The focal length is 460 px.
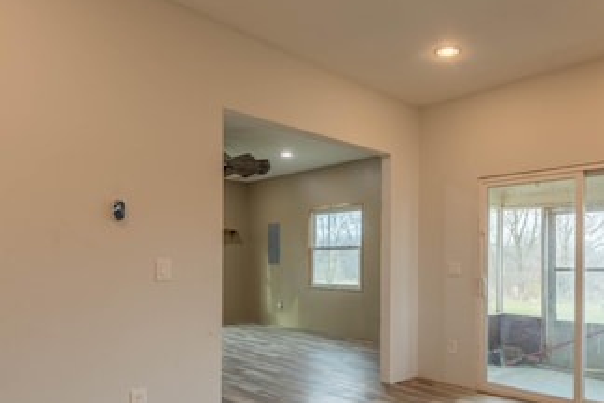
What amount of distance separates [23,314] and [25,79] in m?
1.17

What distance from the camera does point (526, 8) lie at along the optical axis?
2825mm

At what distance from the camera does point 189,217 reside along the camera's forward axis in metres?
3.13

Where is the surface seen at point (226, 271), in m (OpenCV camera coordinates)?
(-1.35, 1.40, 9.23)

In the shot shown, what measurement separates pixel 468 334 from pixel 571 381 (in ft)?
3.20

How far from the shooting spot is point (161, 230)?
301cm

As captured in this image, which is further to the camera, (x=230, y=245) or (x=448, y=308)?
(x=230, y=245)

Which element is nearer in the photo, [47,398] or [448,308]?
[47,398]

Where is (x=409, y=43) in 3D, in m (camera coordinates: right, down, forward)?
(0.81, -1.12, 3.43)

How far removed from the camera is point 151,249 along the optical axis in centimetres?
297

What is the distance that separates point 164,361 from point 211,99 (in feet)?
5.55

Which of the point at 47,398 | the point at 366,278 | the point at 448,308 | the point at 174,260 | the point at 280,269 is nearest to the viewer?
the point at 47,398

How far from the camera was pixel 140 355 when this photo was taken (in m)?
2.87

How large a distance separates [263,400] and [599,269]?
9.79 feet

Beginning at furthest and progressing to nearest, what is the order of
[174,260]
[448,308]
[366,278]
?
[366,278]
[448,308]
[174,260]

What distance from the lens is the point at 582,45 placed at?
3.19 meters

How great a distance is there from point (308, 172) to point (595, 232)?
538cm

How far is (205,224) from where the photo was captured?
319 cm

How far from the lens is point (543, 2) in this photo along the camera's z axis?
108 inches

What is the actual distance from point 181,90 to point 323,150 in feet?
11.9

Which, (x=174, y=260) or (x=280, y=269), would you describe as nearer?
(x=174, y=260)

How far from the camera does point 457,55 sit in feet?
11.6

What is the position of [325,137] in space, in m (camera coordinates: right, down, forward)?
(0.24, -0.51, 3.98)
